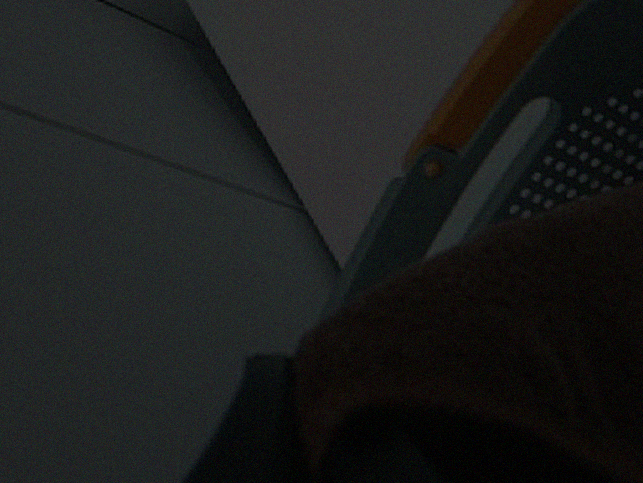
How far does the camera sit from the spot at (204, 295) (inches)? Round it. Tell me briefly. Roughly 24in from the viewpoint.
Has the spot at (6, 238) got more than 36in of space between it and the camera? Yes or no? No.
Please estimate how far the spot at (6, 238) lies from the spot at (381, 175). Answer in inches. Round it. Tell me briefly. 12in
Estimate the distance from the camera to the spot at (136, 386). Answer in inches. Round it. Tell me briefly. Looks like 19in.
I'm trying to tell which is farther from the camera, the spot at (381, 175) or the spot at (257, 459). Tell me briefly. The spot at (381, 175) sits farther back.
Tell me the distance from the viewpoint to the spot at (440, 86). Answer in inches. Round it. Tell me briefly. 28in or so.
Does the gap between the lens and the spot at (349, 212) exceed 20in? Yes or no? Yes.
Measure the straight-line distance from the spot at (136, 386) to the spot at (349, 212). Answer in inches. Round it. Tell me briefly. Around 12in.
